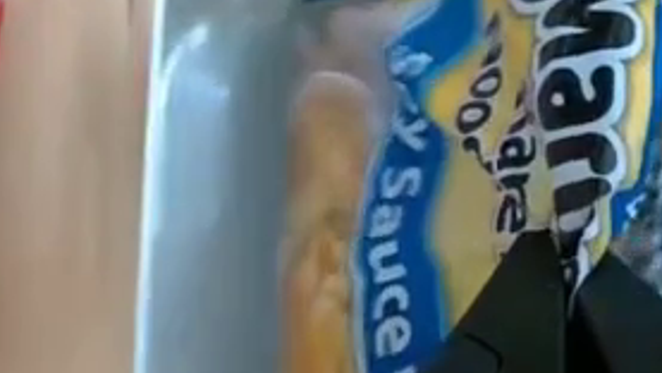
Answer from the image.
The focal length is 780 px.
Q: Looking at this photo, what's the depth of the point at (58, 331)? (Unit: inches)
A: 8.6 inches
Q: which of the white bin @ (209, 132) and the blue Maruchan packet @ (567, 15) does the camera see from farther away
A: the white bin
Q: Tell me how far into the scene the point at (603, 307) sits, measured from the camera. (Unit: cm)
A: 7.7 centimetres
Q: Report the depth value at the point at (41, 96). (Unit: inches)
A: 8.6 inches
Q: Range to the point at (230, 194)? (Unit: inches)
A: 9.1 inches
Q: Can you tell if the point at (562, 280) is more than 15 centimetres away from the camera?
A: no
